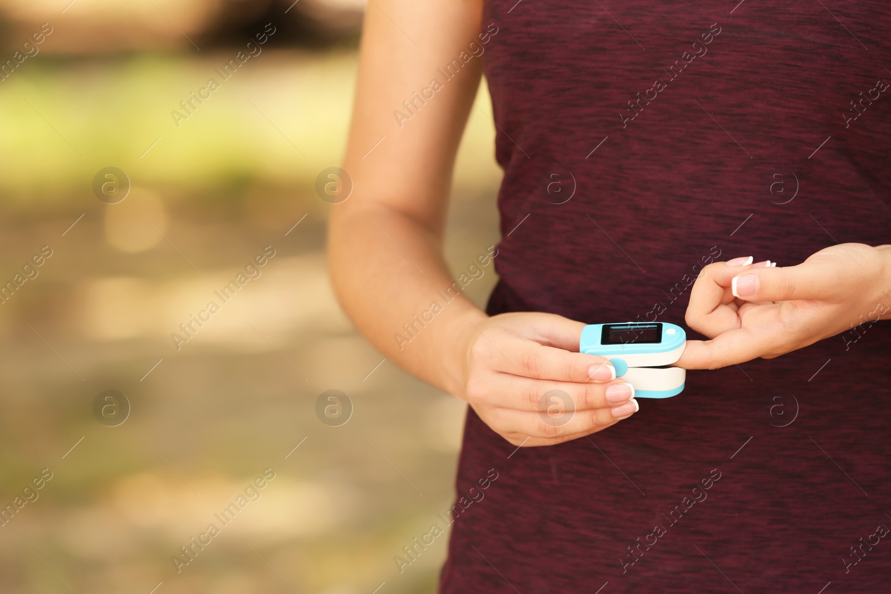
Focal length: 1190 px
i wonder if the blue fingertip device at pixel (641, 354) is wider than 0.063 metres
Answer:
No
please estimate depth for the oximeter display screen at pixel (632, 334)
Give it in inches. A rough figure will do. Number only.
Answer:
24
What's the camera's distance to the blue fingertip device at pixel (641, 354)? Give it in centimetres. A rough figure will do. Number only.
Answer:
61
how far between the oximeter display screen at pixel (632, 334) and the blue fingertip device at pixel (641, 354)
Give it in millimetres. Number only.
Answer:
12
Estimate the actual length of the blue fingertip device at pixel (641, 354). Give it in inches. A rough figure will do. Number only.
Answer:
2
